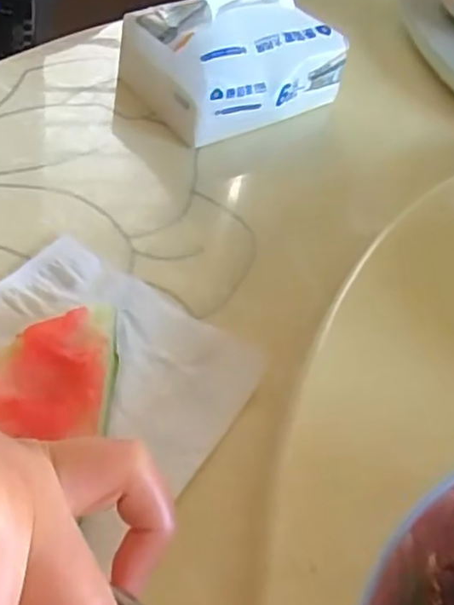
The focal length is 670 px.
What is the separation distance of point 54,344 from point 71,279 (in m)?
0.054

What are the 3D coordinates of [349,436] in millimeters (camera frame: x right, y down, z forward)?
(47, 51, 277)

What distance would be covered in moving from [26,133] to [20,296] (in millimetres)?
128

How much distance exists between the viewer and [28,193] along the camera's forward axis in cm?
36.5

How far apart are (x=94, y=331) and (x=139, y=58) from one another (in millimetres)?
205

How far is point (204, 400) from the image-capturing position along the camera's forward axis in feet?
1.001

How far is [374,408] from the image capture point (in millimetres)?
286

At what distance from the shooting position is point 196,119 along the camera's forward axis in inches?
15.75

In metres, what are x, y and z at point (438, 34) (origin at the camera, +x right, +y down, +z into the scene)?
(0.165, -0.209, 0.510)

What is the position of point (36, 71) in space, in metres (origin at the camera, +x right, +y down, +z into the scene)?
(-0.130, -0.158, 0.433)

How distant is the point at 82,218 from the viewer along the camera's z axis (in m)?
0.360

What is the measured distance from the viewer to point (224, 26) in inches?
15.68

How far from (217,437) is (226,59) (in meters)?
0.229

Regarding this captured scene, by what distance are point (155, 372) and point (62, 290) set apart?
0.207 ft

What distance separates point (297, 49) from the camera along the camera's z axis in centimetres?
42.3

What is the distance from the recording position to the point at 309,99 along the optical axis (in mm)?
451

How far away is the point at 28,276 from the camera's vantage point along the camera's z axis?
324 mm

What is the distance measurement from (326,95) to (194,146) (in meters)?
0.113
